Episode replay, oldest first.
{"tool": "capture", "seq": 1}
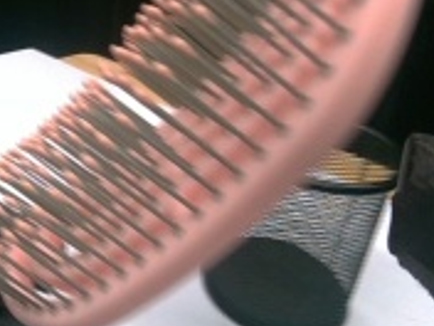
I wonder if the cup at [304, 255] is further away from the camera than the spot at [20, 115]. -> No.
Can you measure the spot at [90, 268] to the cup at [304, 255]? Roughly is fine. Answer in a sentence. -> A straight line from the spot at [90, 268] to the cup at [304, 255] would be 19 cm long.
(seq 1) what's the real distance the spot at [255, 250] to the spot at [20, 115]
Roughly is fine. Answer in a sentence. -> Measured point to point, the spot at [255, 250] and the spot at [20, 115] are 28 cm apart.
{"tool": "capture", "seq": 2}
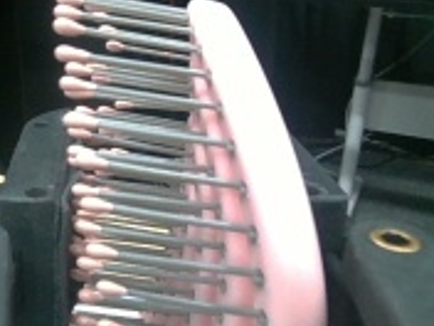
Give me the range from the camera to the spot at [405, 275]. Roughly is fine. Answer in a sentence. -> From where the picture was taken, the spot at [405, 275] is about 7 cm away.
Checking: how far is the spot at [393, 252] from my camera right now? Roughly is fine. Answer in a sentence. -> The camera sees the spot at [393, 252] at a depth of 7 cm.
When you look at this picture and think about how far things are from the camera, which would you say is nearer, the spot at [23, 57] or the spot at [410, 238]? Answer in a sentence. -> In this photo, of the spot at [23, 57] and the spot at [410, 238], the one closer to the camera is the spot at [410, 238].
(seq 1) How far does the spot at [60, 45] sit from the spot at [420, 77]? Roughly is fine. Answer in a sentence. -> As the crow flies, the spot at [420, 77] to the spot at [60, 45] is 107 cm.
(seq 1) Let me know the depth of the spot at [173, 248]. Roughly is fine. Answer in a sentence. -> The range from the camera to the spot at [173, 248] is 9 cm.
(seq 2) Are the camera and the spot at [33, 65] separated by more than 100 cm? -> Yes.
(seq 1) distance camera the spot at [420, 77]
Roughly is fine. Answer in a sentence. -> The camera sees the spot at [420, 77] at a depth of 171 cm.
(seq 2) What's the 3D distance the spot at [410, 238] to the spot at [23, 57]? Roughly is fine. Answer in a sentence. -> The segment joining the spot at [410, 238] and the spot at [23, 57] has a length of 140 cm.
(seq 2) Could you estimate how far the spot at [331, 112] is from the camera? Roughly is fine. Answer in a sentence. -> From where the picture was taken, the spot at [331, 112] is about 176 cm away.
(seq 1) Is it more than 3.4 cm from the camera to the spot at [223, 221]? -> Yes.
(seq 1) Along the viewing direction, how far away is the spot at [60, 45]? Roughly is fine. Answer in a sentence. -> Seen from the camera, the spot at [60, 45] lies at a depth of 157 cm.
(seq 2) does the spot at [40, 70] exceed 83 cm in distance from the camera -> Yes.
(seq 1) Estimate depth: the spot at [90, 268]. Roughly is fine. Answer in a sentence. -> From the look of it, the spot at [90, 268] is 10 cm from the camera.
